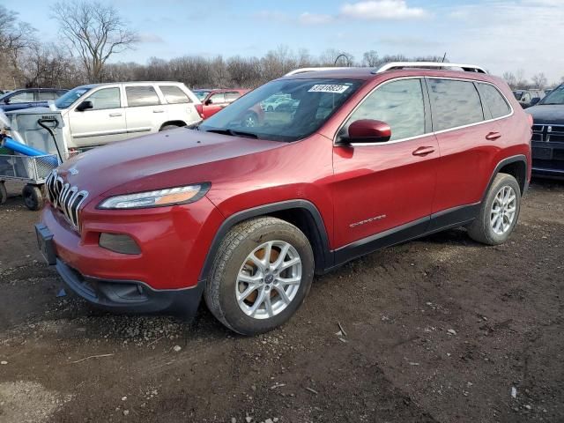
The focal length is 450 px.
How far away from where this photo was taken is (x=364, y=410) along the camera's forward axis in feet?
7.68

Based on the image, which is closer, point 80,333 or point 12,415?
point 12,415

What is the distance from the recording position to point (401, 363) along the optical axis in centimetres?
273

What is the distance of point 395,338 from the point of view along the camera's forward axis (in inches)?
118

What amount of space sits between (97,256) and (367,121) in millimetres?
1924

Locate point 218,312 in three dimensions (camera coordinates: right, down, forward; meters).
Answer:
(-0.39, 0.63, 2.76)

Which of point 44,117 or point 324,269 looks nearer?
point 324,269

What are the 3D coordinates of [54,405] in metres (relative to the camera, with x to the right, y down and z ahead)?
(-1.21, 1.03, 2.36)

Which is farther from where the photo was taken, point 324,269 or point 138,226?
point 324,269

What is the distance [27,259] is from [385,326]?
3.46 meters

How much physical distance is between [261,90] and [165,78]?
2594 inches

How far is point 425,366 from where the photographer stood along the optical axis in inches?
106

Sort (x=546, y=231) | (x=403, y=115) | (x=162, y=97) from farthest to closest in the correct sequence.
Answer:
(x=162, y=97) > (x=546, y=231) > (x=403, y=115)

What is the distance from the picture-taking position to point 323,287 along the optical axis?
3.73 m

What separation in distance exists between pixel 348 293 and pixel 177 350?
1.46 m

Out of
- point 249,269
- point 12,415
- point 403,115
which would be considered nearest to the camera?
point 12,415

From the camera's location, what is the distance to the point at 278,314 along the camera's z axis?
3.02 meters

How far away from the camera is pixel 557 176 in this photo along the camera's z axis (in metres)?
7.23

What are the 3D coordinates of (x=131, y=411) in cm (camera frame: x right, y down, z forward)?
(-78, 104, 231)

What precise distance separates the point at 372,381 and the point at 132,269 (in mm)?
1505

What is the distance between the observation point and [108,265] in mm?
2504

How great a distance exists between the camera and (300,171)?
2.91 metres

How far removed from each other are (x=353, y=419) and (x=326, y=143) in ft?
5.66
